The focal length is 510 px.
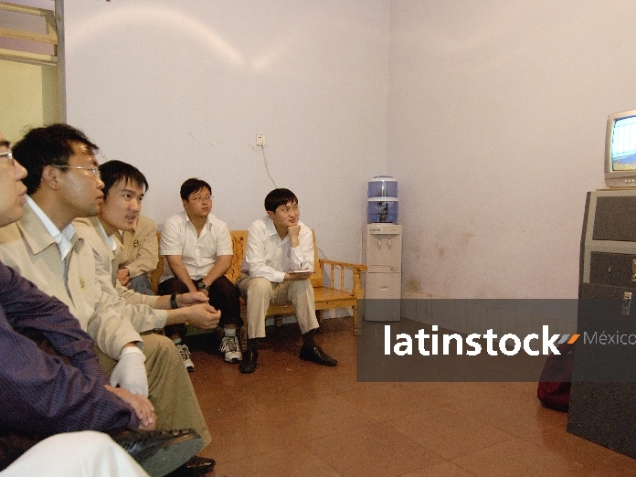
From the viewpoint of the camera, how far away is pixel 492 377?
3.13 meters

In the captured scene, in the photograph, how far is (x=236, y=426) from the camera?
2387 millimetres

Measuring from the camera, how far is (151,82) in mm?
3881

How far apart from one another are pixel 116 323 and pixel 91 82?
258 cm

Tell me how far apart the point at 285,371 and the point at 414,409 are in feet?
3.10

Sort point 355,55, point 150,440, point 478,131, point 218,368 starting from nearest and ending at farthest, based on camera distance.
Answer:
point 150,440, point 218,368, point 478,131, point 355,55

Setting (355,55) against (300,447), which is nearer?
(300,447)

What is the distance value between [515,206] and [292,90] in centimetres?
214

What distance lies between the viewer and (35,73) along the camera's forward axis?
3.66m

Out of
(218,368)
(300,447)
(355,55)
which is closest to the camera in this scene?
(300,447)

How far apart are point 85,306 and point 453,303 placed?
328 centimetres

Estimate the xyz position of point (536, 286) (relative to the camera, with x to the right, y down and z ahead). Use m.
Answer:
(1.56, 0.34, 3.63)

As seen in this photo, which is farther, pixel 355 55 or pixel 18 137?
pixel 355 55

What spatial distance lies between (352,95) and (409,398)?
3057 mm

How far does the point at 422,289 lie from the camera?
464cm

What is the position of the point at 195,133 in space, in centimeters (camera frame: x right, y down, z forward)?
(-99, -84, 408)

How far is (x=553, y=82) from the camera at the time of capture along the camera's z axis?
351 cm

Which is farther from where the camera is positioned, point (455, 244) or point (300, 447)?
point (455, 244)

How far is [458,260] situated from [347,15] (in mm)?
2484

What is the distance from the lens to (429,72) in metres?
4.53

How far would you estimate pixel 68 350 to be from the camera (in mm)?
1348

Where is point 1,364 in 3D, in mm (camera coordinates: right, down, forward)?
(-567, 225, 903)

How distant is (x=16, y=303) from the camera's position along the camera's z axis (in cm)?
127
